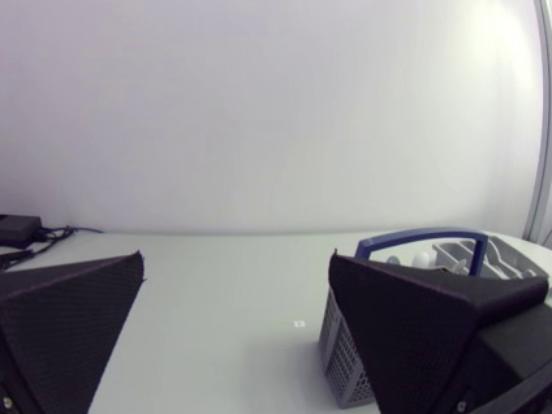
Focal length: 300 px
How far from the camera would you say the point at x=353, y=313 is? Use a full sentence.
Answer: The camera is separated from the point at x=353, y=313 by 0.091 m.
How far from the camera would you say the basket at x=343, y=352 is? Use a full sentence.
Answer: The camera is separated from the basket at x=343, y=352 by 0.325 m.
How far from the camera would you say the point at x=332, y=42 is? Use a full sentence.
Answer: The camera is separated from the point at x=332, y=42 by 0.700 m.
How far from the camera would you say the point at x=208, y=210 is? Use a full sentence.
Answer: The camera is separated from the point at x=208, y=210 by 0.787 m.
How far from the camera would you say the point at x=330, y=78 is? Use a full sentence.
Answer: The camera is separated from the point at x=330, y=78 by 0.732 m.
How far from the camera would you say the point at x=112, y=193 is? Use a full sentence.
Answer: The camera is separated from the point at x=112, y=193 by 0.720 m.
